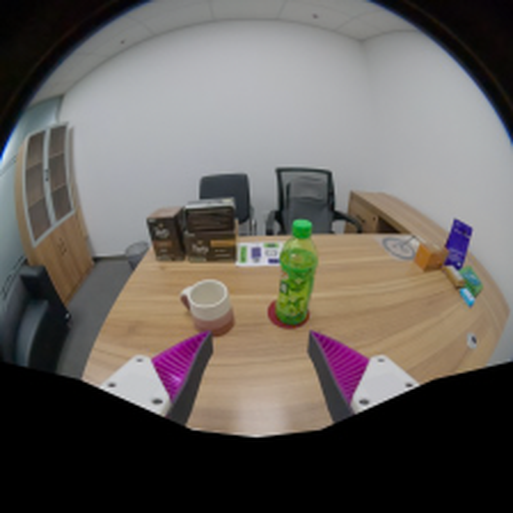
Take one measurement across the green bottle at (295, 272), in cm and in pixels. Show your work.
Real size ≈ 5.3 cm
Edges: (282, 271), (314, 275)
Apparent size = √((314 - 282)² + (275 - 271)²) = 32 px
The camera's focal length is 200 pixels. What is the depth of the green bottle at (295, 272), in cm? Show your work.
Depth = focal length · real size / apparent size = 200 · 5.3 / 32 = 33.1 cm
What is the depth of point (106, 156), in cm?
136.5
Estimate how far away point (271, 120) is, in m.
1.395
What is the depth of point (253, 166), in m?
1.607
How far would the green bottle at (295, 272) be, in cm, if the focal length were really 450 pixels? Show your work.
Depth = focal length · real size / apparent size = 450 · 5.3 / 32 = 74.5 cm
